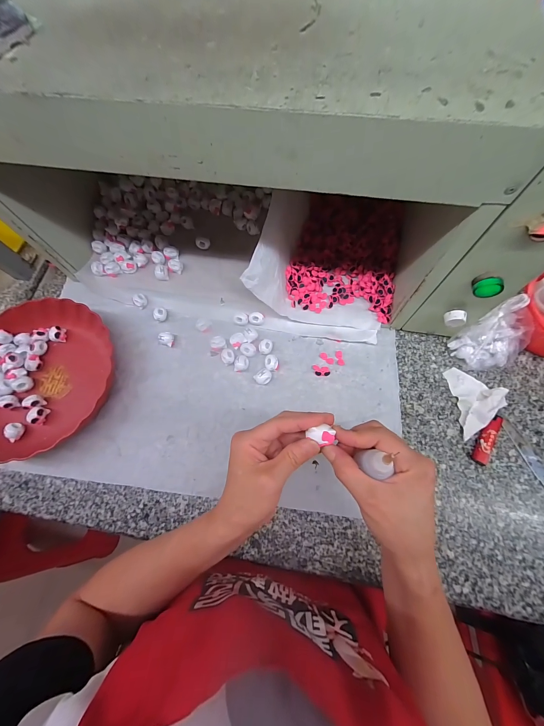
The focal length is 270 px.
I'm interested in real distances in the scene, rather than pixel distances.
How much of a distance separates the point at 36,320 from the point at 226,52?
0.46 metres

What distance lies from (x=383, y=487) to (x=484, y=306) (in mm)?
300

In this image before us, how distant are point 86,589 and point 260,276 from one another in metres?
0.41

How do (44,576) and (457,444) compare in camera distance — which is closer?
(457,444)

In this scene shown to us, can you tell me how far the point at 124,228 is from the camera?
49.0 centimetres

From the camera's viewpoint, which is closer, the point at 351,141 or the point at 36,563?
the point at 351,141

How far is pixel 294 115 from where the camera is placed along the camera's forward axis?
0.640 ft

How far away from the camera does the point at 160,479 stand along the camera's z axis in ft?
1.24

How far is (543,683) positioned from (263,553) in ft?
1.62

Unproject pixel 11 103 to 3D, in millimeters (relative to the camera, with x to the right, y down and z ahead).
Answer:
(-214, -213, 220)

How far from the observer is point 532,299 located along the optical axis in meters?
0.38

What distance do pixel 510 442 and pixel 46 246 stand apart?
751 mm

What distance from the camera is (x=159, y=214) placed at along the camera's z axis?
0.51 metres

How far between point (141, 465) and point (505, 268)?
20.14 inches

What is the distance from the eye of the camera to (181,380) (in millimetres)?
429

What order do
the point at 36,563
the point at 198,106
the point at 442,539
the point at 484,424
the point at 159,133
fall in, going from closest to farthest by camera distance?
the point at 198,106, the point at 159,133, the point at 442,539, the point at 484,424, the point at 36,563

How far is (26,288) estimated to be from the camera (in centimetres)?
50.1

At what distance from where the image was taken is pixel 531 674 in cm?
41.5

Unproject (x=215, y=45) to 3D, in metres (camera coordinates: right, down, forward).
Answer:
(-0.046, -0.261, 0.220)

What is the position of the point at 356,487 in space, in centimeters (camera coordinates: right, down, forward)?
(6.7, 9.9, 21.4)

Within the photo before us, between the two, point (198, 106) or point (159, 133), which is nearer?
point (198, 106)

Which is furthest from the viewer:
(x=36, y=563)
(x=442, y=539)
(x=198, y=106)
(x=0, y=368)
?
(x=36, y=563)

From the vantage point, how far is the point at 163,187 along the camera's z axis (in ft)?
1.65
